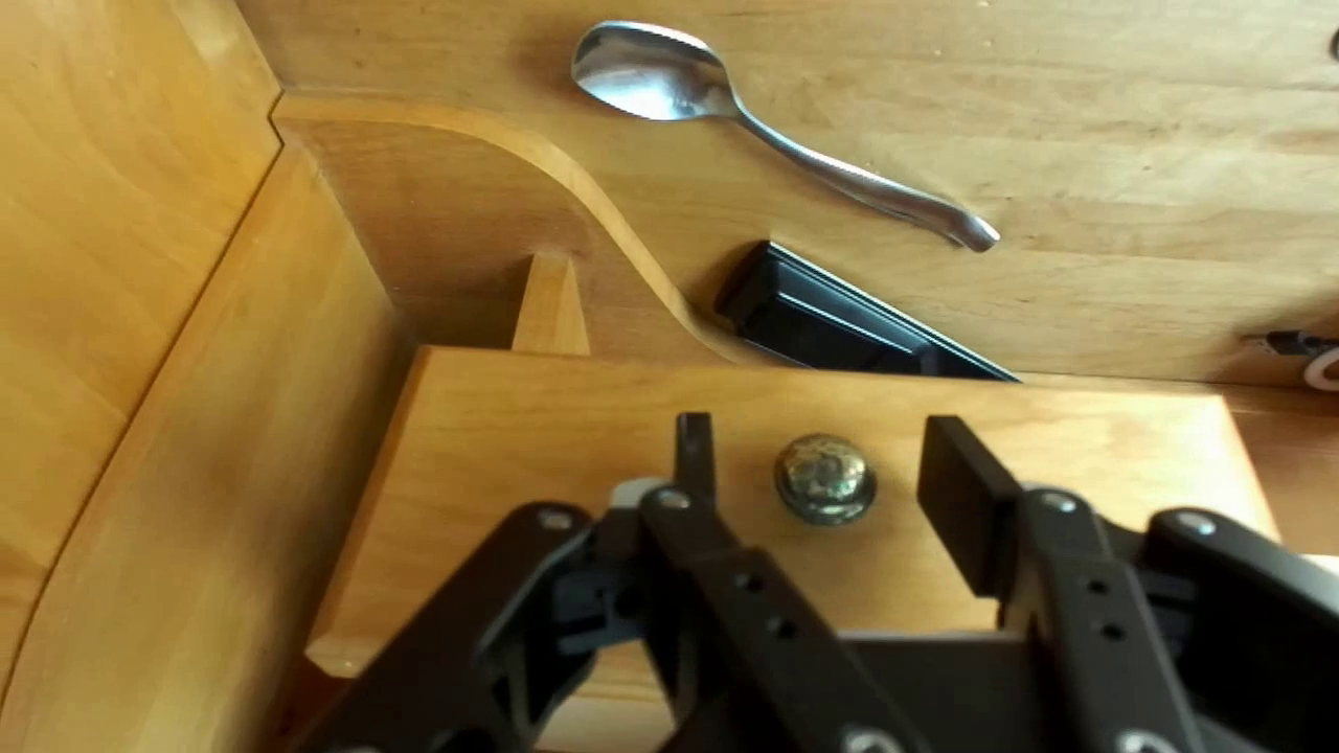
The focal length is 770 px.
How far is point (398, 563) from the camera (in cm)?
16.4
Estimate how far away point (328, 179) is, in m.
0.33
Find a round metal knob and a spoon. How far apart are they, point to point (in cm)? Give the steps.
Round metal knob: pixel (826, 480), depth: about 16.3 cm
Spoon: pixel (660, 77), depth: about 28.2 cm
Gap in the image plane: about 13.8 cm
Depth gap = 28.2 - 16.3 = 11.9 cm
Straight-line distance = sqrt(gap in the image plane^2 + depth gap^2) = sqrt(13.8^2 + 11.9^2) = 18.2 cm
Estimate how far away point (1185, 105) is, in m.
0.29
